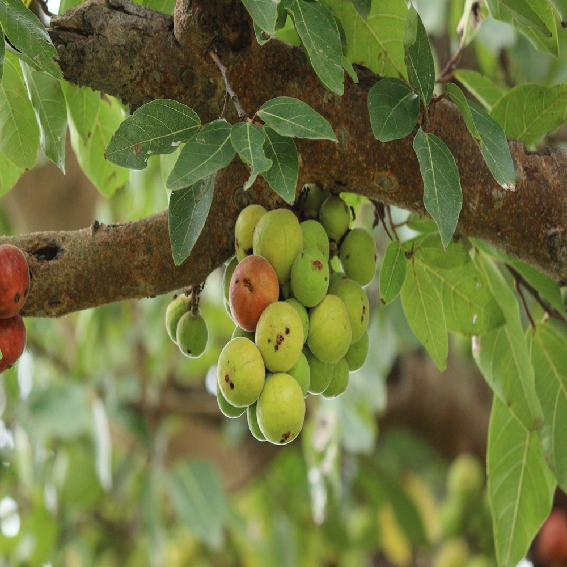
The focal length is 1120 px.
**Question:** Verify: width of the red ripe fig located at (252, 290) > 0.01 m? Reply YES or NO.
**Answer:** YES

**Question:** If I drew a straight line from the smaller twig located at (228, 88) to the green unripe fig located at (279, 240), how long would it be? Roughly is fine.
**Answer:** 0.08 m

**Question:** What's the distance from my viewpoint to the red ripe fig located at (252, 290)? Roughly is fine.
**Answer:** 0.52 m

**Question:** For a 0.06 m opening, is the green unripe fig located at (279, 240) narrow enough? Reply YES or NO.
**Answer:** YES

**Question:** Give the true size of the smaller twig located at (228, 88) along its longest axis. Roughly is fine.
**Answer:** 0.04 m

